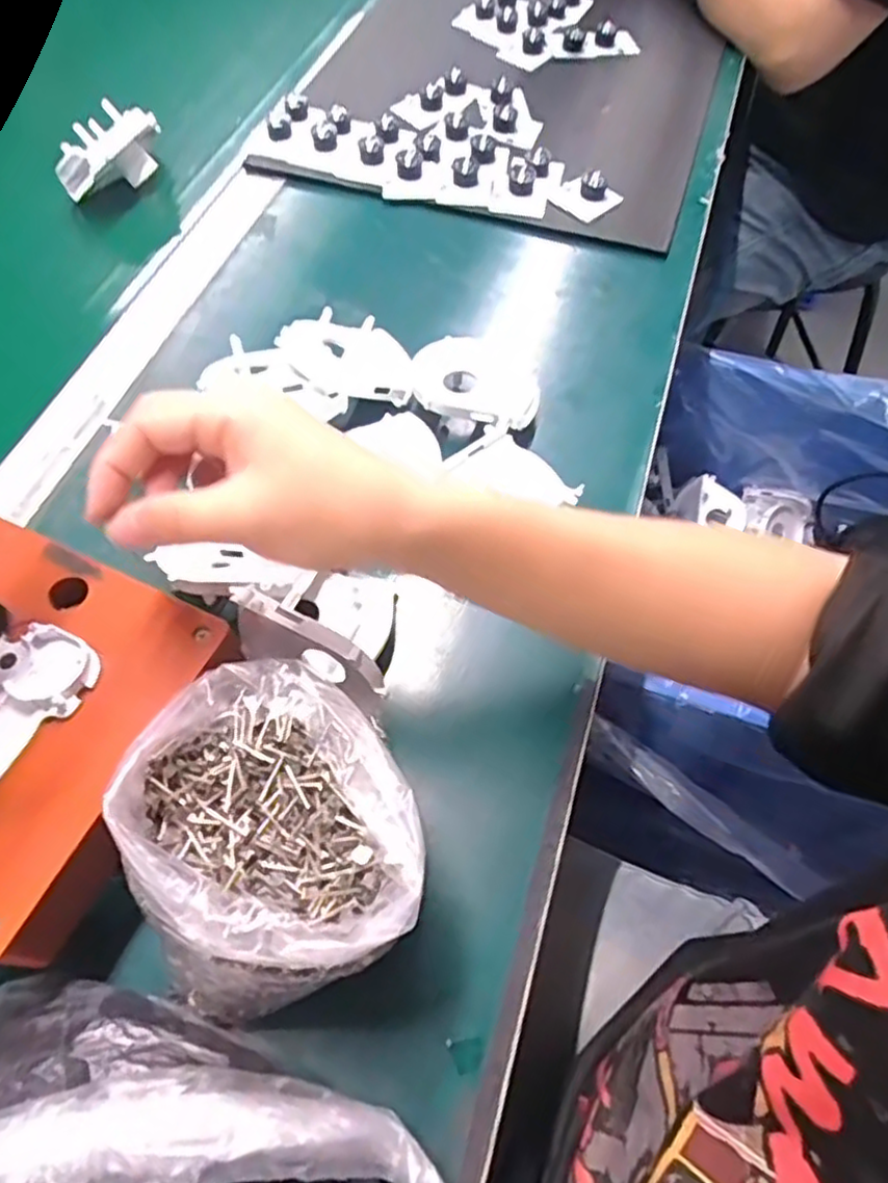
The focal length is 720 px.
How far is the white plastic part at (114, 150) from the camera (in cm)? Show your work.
Opposite edges: (55, 165), (158, 165)
Physical size ≈ 8.3 cm
Apparent size = 158 - 55 = 103 px
Depth = focal length × physical size / apparent size = 720 × 8.3 / 103 = 58.0 cm
